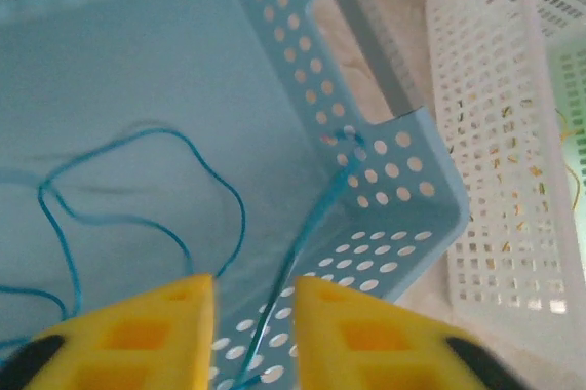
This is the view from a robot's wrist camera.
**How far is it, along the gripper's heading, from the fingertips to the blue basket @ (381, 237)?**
Approximately 0.111 m

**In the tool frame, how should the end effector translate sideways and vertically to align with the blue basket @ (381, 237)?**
0.071 m right and 0.071 m down

